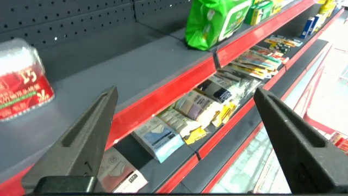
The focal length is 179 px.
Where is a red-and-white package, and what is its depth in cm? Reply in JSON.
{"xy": [21, 76], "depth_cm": 25.4}
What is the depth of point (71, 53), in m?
0.428
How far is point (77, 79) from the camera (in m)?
0.345
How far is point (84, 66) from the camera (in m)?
0.380
